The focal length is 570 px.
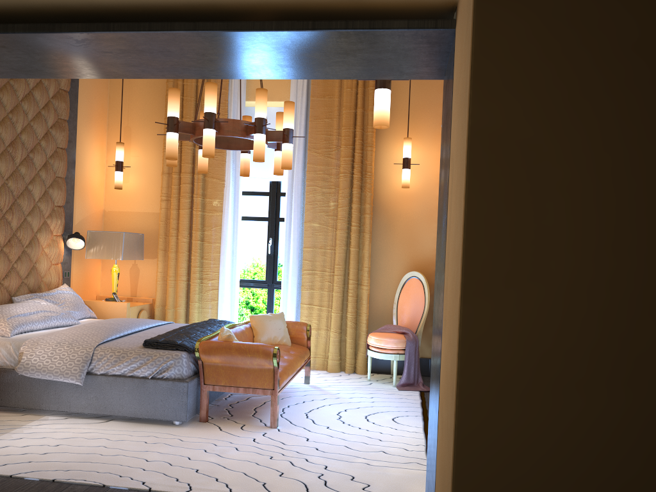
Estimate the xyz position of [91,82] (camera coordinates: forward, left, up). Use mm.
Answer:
(6365, 2645, 1968)

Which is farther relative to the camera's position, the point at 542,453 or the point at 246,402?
the point at 246,402

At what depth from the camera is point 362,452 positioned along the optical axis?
368cm

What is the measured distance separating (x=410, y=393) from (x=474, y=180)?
164 inches

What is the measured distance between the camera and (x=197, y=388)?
4221 mm

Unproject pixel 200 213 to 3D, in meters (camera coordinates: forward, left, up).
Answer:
(6.37, 1.43, 0.50)

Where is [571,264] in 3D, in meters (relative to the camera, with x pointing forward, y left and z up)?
(1.46, -0.62, -0.02)

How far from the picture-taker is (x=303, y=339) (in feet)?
18.2

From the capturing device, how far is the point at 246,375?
4.14 metres

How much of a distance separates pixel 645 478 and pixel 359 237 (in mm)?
4809

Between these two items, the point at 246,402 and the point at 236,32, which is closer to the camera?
the point at 236,32

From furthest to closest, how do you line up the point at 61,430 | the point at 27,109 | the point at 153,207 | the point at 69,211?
the point at 153,207, the point at 69,211, the point at 27,109, the point at 61,430

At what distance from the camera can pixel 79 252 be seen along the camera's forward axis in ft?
20.5

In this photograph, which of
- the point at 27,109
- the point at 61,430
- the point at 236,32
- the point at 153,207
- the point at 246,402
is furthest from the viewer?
the point at 153,207

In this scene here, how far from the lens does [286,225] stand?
635 centimetres

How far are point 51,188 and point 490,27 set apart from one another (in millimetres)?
5174

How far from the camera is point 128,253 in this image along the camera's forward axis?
20.0ft

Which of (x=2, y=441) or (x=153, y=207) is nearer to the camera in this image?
(x=2, y=441)

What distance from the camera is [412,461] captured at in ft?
11.7

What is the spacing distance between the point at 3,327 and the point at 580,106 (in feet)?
14.6

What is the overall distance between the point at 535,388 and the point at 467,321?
24 cm

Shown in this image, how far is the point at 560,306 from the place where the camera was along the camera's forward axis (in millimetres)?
1463

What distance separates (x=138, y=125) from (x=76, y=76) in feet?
13.3
